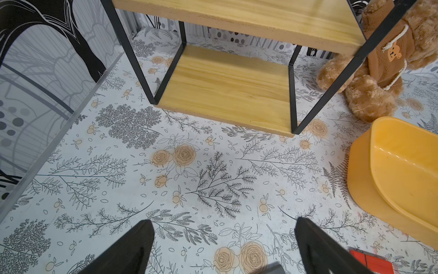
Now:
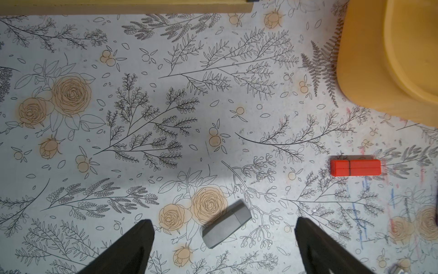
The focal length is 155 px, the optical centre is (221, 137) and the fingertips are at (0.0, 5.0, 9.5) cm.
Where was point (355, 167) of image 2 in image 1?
[370, 261]
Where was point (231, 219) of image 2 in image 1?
out of view
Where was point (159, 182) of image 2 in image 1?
[221, 226]
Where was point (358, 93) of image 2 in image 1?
[363, 202]
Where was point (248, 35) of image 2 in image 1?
[290, 149]
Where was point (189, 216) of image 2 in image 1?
[237, 263]
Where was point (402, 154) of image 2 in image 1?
[410, 265]
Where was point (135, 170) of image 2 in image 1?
[207, 212]
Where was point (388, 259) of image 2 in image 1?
out of view
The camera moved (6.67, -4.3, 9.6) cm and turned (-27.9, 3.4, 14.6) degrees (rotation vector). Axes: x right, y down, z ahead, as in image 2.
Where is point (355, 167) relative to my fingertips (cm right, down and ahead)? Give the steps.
Same point in image 1: (370, 261)
Lens distortion: small, but non-square pixels can throw off triangulation
Estimated depth ≈ 17.0 cm
Right of the camera ≈ 14.8 cm
Down from the camera ≈ 3.0 cm
From the fingertips = (right, down, depth) - fingertips = (14.8, 3.0, 17.0) - (0.0, 5.0, 9.5) = (14.8, -2.0, 7.5) cm
If I closed now, would that point be between the fingertips? no
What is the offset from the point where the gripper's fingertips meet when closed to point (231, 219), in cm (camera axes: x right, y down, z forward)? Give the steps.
Same point in image 1: out of view, so can't triangulate
Estimated depth ≈ 15.9 cm
Right of the camera ≈ 1.0 cm
Down from the camera ≈ 7.9 cm
From the fingertips = (right, down, depth) - fingertips = (1.0, 7.9, 15.9) - (0.0, 5.0, 9.5) = (1.0, 2.9, 6.4) cm
If I closed now, would that point be between the fingertips? no
